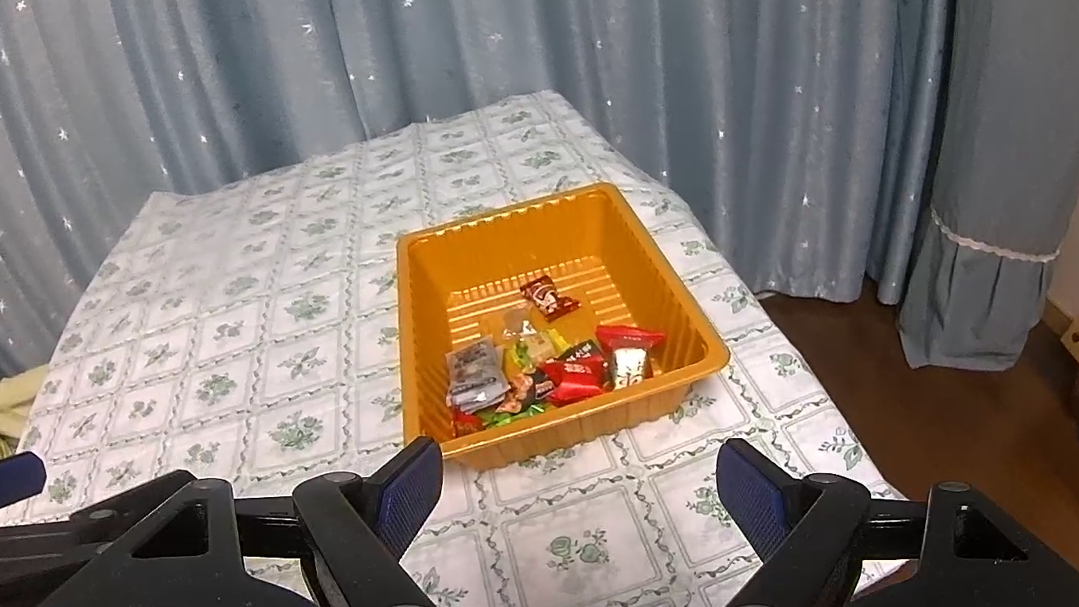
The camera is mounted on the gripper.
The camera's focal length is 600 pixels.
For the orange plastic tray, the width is 21.9 cm.
